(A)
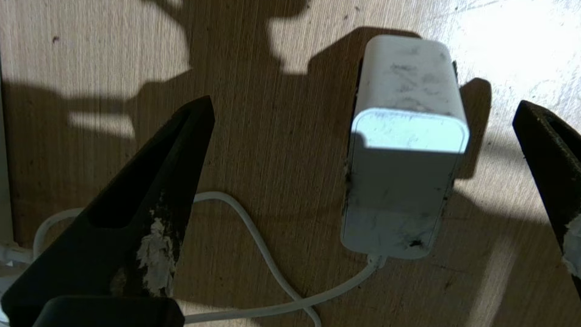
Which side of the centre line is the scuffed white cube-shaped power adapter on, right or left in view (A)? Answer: right
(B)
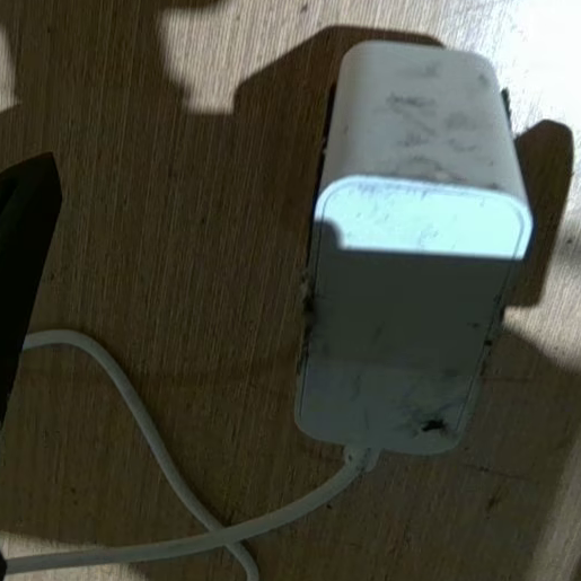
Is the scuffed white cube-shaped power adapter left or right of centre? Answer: right
